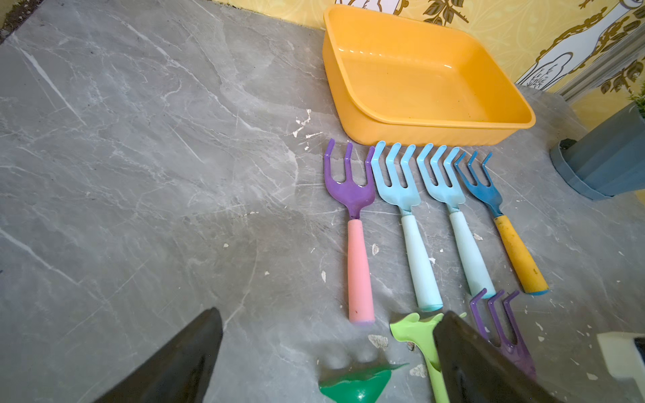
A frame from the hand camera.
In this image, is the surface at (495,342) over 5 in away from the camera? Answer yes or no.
yes
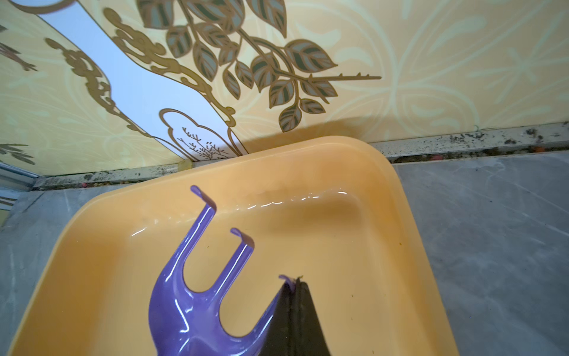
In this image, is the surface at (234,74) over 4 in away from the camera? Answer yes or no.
yes
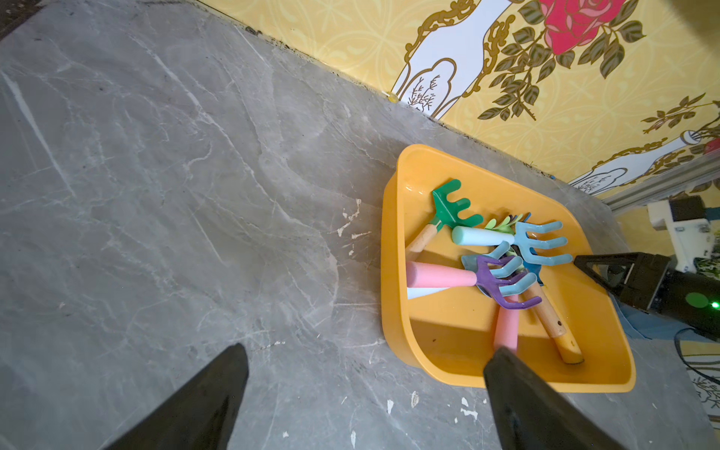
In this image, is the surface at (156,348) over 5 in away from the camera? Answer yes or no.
yes
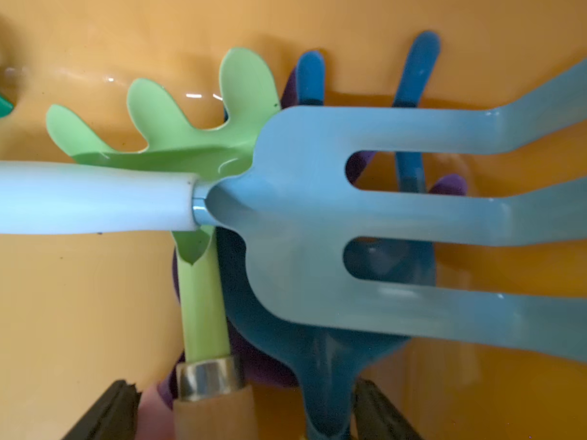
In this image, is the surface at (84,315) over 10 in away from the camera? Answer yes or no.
no
